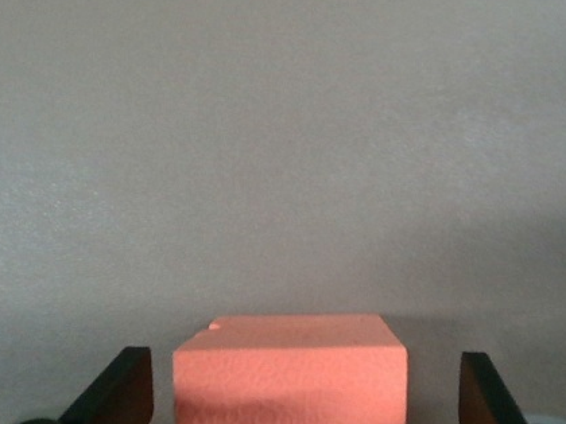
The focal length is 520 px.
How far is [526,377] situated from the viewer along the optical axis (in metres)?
0.180

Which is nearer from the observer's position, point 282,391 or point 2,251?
point 282,391

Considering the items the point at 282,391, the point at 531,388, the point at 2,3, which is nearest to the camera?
the point at 282,391

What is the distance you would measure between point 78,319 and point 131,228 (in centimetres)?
3.7

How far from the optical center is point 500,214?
0.601 ft

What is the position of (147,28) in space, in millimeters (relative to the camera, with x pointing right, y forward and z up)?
(-50, 196, 68)

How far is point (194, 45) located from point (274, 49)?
29 mm

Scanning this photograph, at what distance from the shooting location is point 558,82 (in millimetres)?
184

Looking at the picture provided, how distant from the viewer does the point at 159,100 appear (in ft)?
0.641

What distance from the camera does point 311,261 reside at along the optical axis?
189 mm

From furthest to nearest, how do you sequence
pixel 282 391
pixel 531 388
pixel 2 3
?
pixel 2 3
pixel 531 388
pixel 282 391

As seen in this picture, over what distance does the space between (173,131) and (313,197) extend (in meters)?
0.057

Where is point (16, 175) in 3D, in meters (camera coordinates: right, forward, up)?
(-0.095, 0.198, 0.013)

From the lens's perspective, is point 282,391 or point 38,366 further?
point 38,366

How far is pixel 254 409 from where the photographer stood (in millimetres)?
133

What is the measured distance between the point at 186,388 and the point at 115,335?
6.7 centimetres

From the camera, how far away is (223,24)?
19.5 centimetres

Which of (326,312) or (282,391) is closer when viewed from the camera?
(282,391)

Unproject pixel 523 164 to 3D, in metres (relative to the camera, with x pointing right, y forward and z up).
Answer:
(0.089, 0.184, 0.017)

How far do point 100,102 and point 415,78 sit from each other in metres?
0.116

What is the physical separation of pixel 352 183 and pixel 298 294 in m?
0.044

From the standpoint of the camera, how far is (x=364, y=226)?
18.8cm

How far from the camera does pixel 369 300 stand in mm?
186
